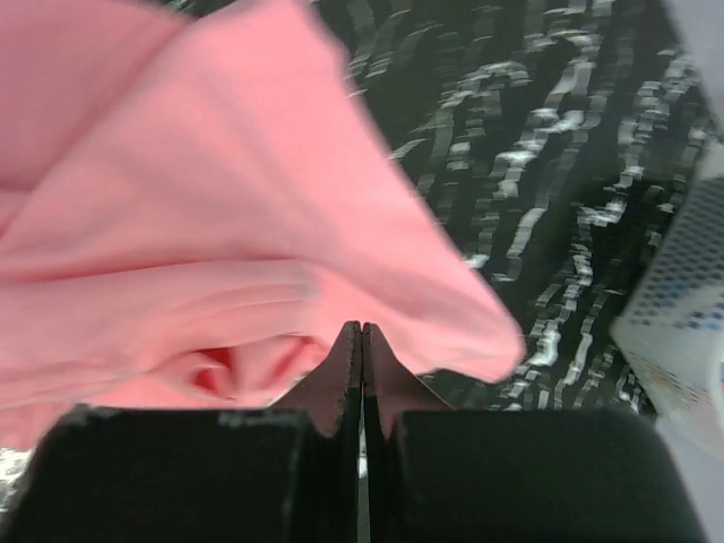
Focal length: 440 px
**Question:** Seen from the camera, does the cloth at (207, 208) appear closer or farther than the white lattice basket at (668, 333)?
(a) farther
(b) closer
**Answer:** (b) closer

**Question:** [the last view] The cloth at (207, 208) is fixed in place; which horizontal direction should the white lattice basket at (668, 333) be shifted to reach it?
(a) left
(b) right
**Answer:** (a) left

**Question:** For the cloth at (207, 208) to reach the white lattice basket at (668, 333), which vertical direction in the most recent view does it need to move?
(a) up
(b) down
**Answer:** (b) down

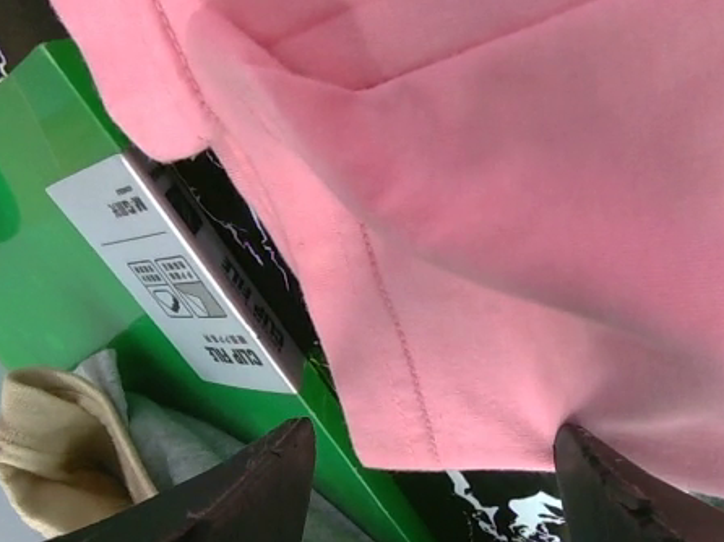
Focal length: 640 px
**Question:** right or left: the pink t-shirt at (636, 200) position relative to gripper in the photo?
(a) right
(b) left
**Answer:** (a) right

